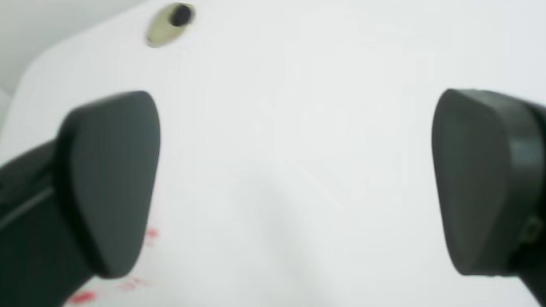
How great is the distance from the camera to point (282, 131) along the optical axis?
1.131 feet

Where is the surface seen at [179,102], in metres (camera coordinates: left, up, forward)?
(0.087, 0.049, 0.421)

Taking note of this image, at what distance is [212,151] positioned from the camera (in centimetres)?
36.8

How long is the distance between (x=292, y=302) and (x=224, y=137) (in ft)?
0.517

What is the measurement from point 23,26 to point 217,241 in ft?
1.409

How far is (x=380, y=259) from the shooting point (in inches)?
9.90

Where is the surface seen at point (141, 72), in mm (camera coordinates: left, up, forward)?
(138, 87, 476)

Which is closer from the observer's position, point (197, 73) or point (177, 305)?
point (177, 305)

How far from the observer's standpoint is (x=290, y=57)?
0.383 metres

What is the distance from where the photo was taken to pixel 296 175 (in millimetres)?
315

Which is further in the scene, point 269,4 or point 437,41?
point 269,4

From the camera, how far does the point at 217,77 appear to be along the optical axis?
16.42 inches

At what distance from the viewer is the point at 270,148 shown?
341 millimetres

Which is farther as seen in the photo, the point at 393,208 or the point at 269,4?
the point at 269,4

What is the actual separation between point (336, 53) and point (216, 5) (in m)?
0.184

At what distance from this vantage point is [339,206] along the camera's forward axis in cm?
28.4

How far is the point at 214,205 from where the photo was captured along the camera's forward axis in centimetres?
33.5

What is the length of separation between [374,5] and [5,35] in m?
0.475

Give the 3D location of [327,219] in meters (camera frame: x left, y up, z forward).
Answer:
(-0.036, -0.043, 0.283)

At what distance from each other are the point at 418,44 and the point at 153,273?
0.851 feet

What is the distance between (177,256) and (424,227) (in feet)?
0.588
